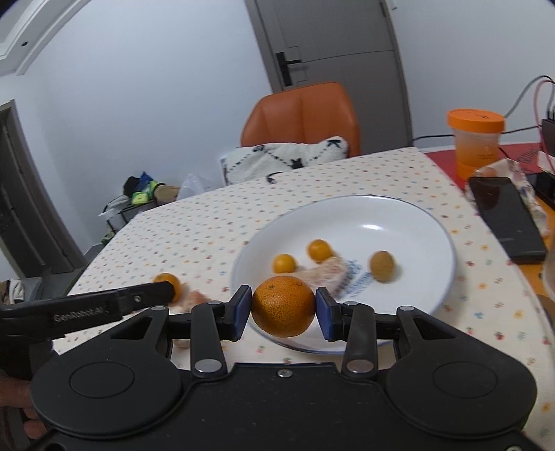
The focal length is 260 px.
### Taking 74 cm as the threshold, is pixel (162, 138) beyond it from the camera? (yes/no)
Yes

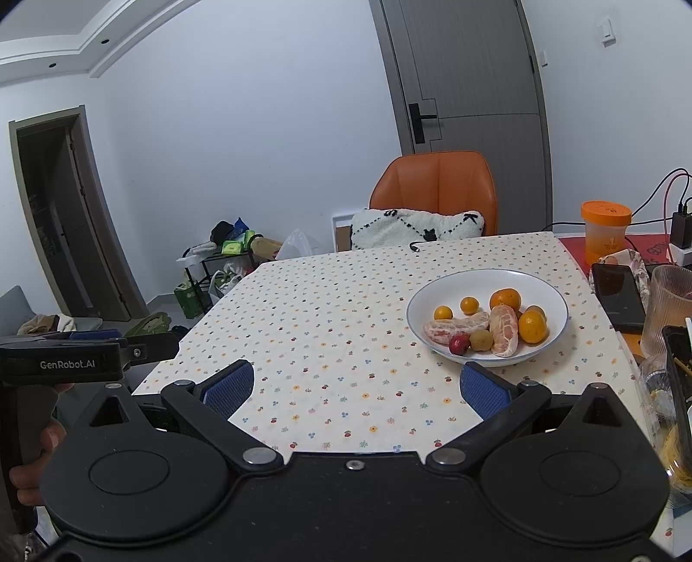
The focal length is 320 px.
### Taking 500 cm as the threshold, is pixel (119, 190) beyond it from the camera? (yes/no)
No

